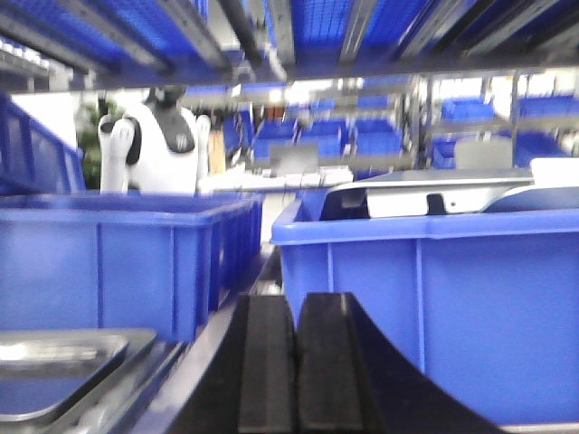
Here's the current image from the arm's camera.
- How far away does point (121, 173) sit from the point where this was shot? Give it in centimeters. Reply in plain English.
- Along the camera's viewing axis, point (121, 173) is 165.0 cm out.
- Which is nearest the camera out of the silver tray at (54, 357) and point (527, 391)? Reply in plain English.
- Looking at the silver tray at (54, 357) and point (527, 391), the camera sits closer to point (527, 391).
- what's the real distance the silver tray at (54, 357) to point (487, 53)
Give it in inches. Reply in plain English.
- As the crow flies, the silver tray at (54, 357) to point (487, 53) is 41.8 in.
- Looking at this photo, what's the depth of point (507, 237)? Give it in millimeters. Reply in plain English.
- In camera coordinates, point (507, 237) has a depth of 327 mm.
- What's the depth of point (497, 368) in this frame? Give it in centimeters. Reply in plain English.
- Point (497, 368) sits 34.7 cm from the camera.
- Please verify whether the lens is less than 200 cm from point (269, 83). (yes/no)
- Yes.
